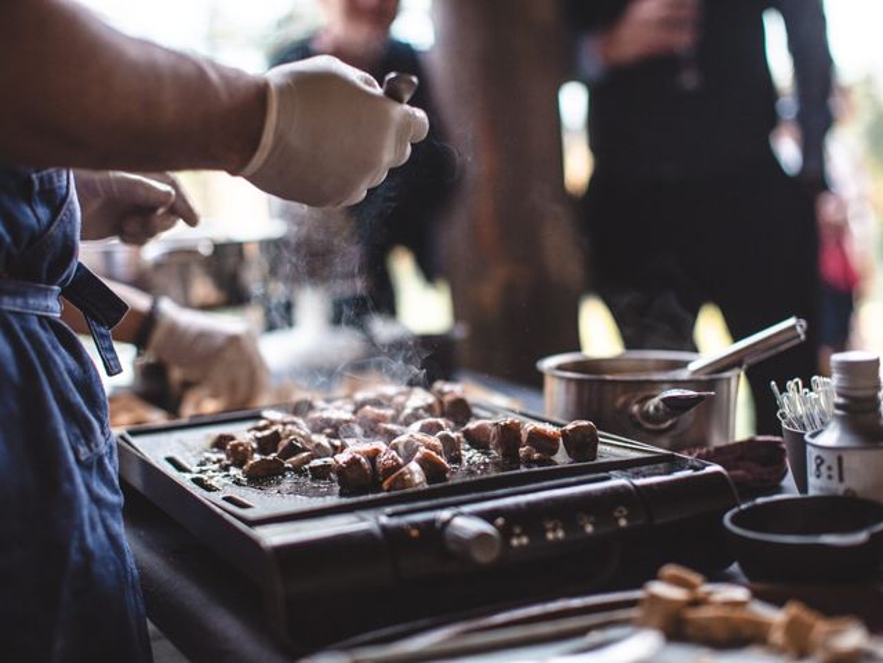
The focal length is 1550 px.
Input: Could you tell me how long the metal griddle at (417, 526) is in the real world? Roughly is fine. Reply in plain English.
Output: The maximum extent of the metal griddle at (417, 526) is roughly 0.42 m.
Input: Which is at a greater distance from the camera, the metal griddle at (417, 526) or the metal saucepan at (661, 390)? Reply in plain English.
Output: Given the metal griddle at (417, 526) and the metal saucepan at (661, 390), the farther one from the lens is the metal saucepan.
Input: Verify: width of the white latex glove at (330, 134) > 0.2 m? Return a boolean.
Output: False
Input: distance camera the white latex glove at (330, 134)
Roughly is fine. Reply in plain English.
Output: The white latex glove at (330, 134) sits 1.08 m from the camera.
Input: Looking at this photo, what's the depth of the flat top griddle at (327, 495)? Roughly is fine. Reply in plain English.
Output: In this image, the depth of the flat top griddle at (327, 495) is roughly 1.16 m.
